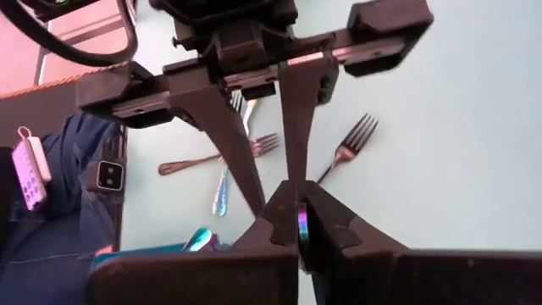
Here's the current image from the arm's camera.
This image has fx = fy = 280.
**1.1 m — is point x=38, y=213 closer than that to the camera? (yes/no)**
yes

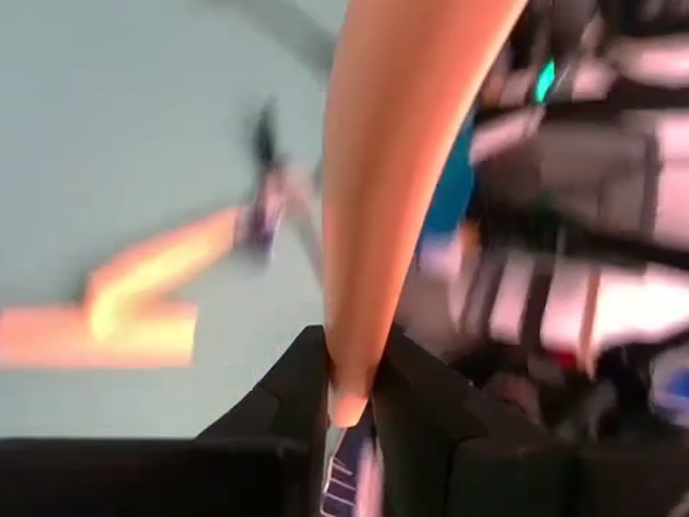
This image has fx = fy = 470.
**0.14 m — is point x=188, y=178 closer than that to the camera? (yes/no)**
no

